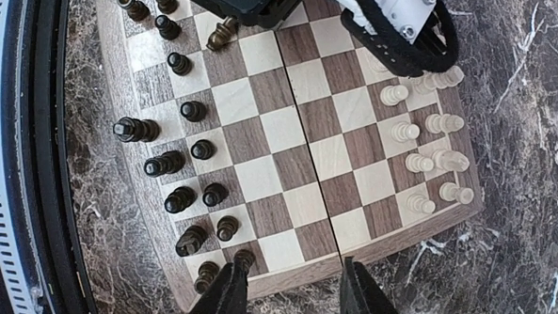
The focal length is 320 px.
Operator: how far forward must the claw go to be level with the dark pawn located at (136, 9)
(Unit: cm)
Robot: 17.6 centimeters
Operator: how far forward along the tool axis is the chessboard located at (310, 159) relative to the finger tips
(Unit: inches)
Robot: 5.6 inches
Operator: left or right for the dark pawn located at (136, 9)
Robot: left
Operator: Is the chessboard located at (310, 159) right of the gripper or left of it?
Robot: right
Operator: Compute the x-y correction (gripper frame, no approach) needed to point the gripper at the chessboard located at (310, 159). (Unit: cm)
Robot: right: 1.3 centimeters, down: 5.0 centimeters
